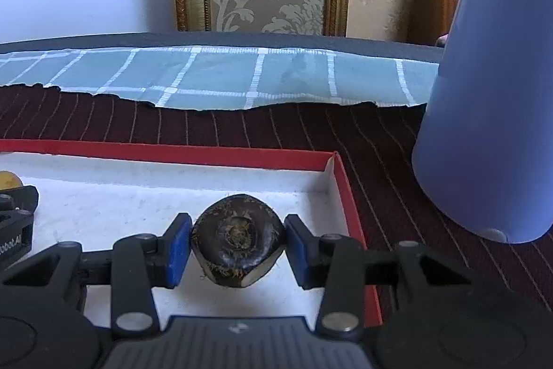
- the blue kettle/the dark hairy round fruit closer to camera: the dark hairy round fruit
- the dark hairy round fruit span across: 3.5cm
